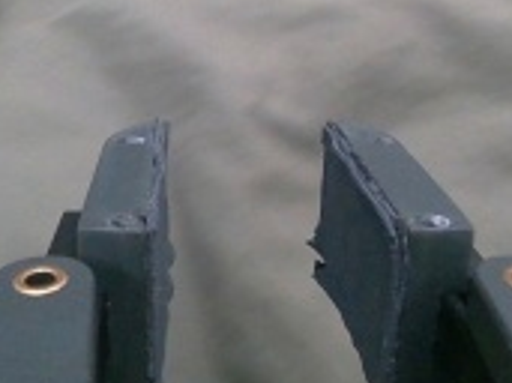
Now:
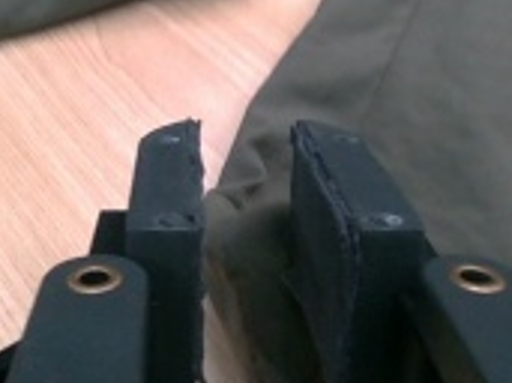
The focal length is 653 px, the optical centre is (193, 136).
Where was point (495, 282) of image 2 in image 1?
on the gripper
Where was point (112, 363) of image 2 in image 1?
on the gripper
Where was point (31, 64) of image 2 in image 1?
out of view
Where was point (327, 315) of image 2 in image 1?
on the gripper
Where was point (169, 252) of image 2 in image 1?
on the gripper
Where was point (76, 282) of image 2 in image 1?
on the gripper
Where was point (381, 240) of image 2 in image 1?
on the gripper
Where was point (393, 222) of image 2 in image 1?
on the gripper
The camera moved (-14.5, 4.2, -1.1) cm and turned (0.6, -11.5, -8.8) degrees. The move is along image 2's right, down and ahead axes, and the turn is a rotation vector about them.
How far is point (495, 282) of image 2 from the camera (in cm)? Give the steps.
Same point in image 1: it moves with the camera, so can't triangulate
Depth: about 7.0 cm
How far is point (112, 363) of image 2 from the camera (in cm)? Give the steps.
Same point in image 1: it moves with the camera, so can't triangulate
Depth: about 5.8 cm
